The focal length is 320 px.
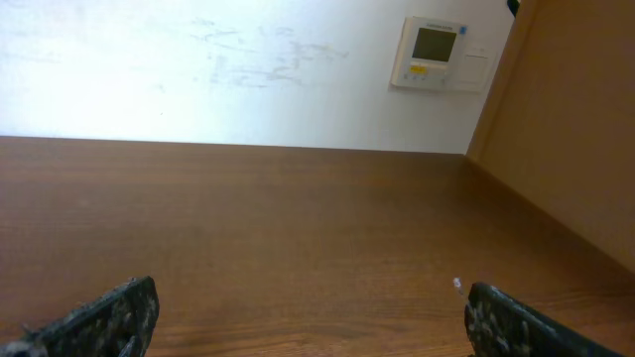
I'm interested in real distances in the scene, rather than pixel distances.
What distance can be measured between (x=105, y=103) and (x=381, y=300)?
52.2 centimetres

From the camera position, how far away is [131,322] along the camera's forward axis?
0.268 ft

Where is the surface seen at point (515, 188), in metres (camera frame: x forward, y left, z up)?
(0.642, -0.403, -0.023)

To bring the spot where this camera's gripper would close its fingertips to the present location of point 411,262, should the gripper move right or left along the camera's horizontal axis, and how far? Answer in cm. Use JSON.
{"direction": "right", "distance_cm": 11.8}

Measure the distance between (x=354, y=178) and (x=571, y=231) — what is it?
0.368 meters

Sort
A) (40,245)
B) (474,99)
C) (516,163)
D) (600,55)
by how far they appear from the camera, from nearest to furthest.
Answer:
(40,245)
(600,55)
(516,163)
(474,99)

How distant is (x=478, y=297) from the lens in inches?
3.47

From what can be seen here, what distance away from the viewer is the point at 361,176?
584 millimetres

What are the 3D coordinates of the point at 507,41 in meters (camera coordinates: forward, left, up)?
(0.654, -0.396, 0.279)

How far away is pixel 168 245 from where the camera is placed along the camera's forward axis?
35.5 cm

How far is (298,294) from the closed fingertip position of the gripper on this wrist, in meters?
0.243

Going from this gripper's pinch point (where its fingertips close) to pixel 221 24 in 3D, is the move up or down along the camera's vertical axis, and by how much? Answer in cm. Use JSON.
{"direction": "up", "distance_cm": 28.0}

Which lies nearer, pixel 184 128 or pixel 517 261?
pixel 517 261

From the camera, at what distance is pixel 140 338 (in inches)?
3.37

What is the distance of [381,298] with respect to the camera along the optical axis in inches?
13.09

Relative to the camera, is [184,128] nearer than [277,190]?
No

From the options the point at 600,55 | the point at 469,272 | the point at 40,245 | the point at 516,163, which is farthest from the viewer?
the point at 516,163

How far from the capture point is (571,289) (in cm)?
39.3

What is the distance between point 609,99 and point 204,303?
0.640m

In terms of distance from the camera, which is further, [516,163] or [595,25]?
[516,163]

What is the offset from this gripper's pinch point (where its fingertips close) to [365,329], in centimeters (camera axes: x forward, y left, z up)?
(20.2, -4.7, -10.6)

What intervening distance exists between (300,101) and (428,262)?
0.365 metres

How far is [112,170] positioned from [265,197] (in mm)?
231

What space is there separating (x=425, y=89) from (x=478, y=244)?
34.5cm

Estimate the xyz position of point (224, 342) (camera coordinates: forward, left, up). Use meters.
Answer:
(0.265, 0.075, -0.137)

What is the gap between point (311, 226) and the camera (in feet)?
1.398

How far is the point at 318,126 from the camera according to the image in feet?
2.097
